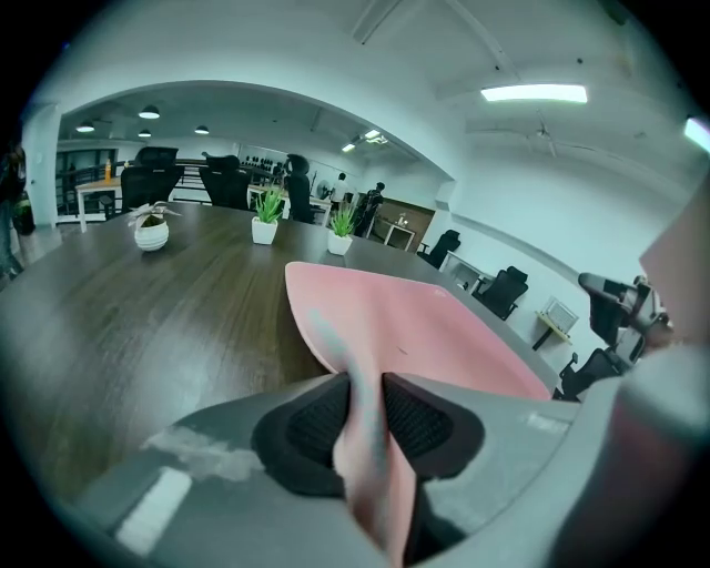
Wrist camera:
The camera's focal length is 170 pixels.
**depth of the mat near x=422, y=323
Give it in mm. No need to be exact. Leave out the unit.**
200

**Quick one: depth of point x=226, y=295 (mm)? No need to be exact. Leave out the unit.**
167

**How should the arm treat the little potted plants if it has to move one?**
Grip it gently by the pot rather than the leaves, and keep it upright.

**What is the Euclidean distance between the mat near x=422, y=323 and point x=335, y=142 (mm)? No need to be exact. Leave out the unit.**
5942

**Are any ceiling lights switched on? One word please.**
Yes

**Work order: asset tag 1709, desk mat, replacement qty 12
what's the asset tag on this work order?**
The asset tag is 1709.

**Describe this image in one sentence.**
A gripper holds a pink, flexible sheet over a dark wood table with three small potted plants, in an office with black chairs.

